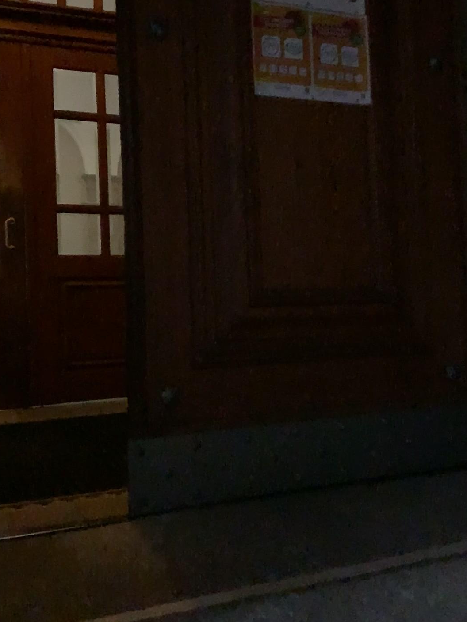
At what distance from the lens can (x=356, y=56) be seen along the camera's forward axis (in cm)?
227

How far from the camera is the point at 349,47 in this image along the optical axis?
7.45 ft

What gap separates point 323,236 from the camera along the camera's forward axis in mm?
2227

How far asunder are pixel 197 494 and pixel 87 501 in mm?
409

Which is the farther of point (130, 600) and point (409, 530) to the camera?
point (409, 530)

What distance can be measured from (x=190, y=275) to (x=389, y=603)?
1.02 m

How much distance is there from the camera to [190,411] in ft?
6.81

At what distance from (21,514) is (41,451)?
3.76 feet

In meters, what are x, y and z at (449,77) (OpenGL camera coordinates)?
(0.77, 0.83, -2.43)

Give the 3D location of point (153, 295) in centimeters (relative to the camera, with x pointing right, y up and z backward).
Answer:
(-23, 5, -203)

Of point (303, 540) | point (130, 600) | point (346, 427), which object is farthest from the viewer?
point (346, 427)

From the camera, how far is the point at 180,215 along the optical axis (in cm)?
206

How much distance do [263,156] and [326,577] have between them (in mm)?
1234

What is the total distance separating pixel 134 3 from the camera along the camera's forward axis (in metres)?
2.00

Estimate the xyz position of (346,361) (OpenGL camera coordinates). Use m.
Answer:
(0.36, -0.16, -2.25)

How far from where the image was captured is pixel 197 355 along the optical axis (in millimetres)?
2086

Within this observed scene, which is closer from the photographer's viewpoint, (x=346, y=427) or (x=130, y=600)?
(x=130, y=600)

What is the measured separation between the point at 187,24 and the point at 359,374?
122 cm

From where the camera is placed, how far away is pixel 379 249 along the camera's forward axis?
2.30 meters

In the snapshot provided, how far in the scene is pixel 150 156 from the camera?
79.4 inches

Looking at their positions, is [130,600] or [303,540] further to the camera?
[303,540]

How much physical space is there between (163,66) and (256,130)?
0.34 meters

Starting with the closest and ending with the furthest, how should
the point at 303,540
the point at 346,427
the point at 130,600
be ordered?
1. the point at 130,600
2. the point at 303,540
3. the point at 346,427
